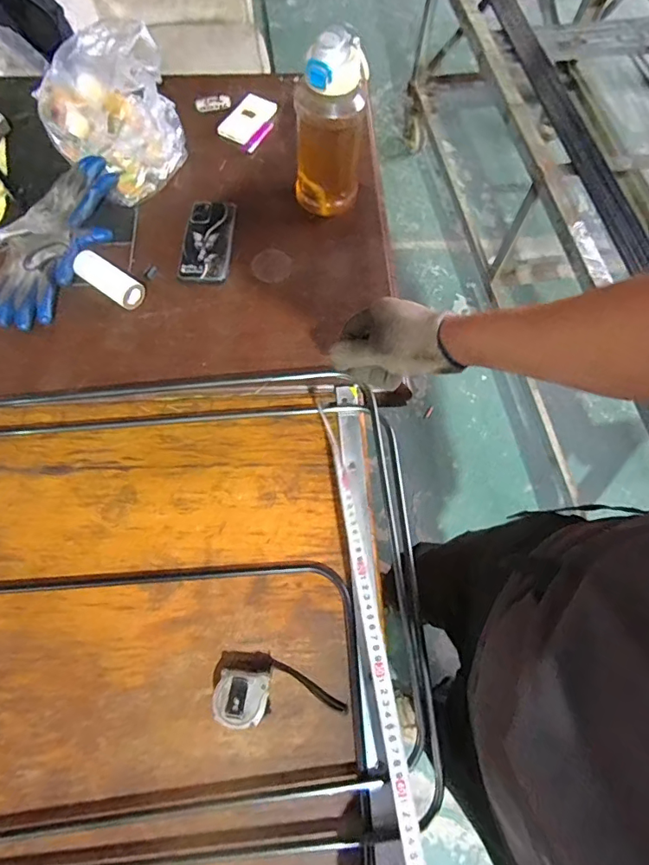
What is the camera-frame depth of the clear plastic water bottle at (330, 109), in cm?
71.2
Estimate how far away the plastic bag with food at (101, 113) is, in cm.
79.6
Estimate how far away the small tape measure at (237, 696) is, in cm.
52.6
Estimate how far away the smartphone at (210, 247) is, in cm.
77.1
